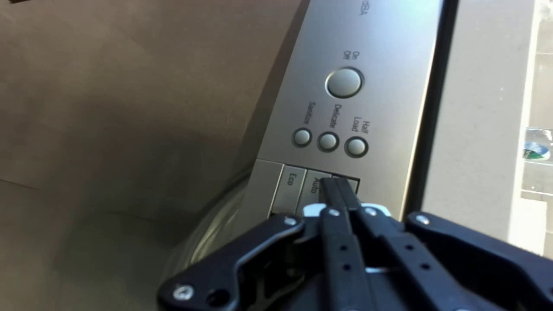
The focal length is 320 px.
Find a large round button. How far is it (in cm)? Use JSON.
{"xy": [344, 79], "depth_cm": 20.1}
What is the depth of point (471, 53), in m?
0.181
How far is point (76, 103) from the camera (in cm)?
74.5
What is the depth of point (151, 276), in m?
0.761
